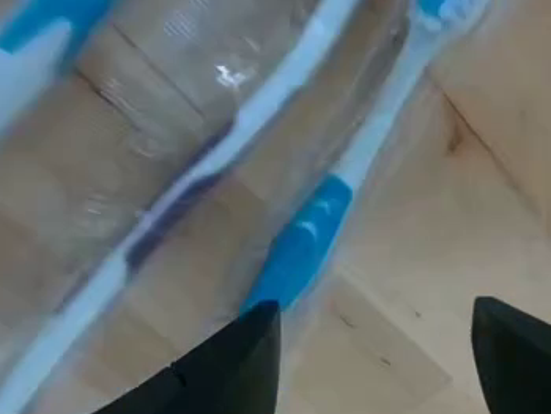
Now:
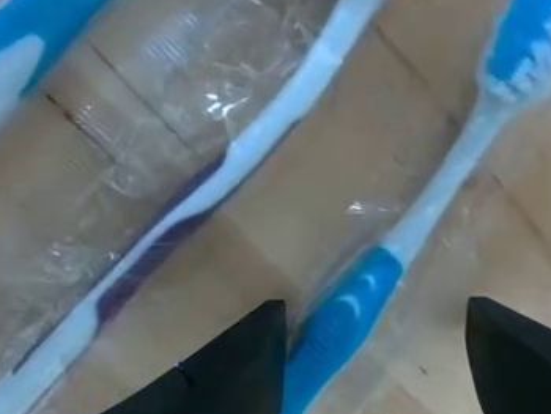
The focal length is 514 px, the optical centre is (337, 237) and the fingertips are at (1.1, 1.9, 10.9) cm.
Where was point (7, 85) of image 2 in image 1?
[42, 65]
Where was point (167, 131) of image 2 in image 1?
[183, 100]
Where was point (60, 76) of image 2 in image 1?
[87, 54]
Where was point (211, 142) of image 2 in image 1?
[222, 110]
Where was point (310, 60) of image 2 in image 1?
[307, 34]
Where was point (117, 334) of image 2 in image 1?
[145, 279]
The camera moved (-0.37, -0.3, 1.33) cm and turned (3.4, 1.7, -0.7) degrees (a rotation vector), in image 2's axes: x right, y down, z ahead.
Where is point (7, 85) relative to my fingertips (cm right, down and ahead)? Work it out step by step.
In image 1: (42, 65)
Lens distortion: small
Corrected for the turn = (42, 65) rotated by (-3.4, -1.7, 0.7) degrees = (29, 92)
Parallax in x = 29 - 7 = 22 px
Pixels from centre = 29 - 337 = -308 px
Depth = (focal length × move right - pixels from centre × move ahead) / parallax = (514 × (-0.37) - (-308) × 1.33) / 22 = (-190.18 - (-409.64)) / 22 = 219.46 / 22 = 10.0 cm
Right of the camera = (x - centre x) × depth / focal length = (7 - 337) × 10.0 / 514 = -6.4 cm
Down from the camera = (y - centre y) × depth / focal length = (85 - 237) × 10.0 / 514 = -3.0 cm
Offset = (right, down, depth) - fingertips = (-6.4, -3.0, 10.0) - (1.1, 1.9, 10.9) = (-7.5, -4.9, -0.9) cm
Is that point where the fingertips would close? no
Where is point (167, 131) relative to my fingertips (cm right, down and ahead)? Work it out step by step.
In image 1: (183, 100)
Lens distortion: small
Corrected for the turn = (183, 100) rotated by (-3.4, -1.7, 0.7) degrees = (170, 129)
Parallax in x = 170 - 167 = 3 px, too small to triangulate
Depth by eye ≈ 10.2 cm
Right of the camera = (x - centre x) × depth / focal length = (167 - 337) × 10.2 / 514 = -3.4 cm
Down from the camera = (y - centre y) × depth / focal length = (131 - 237) × 10.2 / 514 = -2.1 cm
Offset = (right, down, depth) - fingertips = (-3.4, -2.1, 10.2) - (1.1, 1.9, 10.9) = (-4.5, -4.0, -0.7) cm
Is that point where the fingertips would close? no
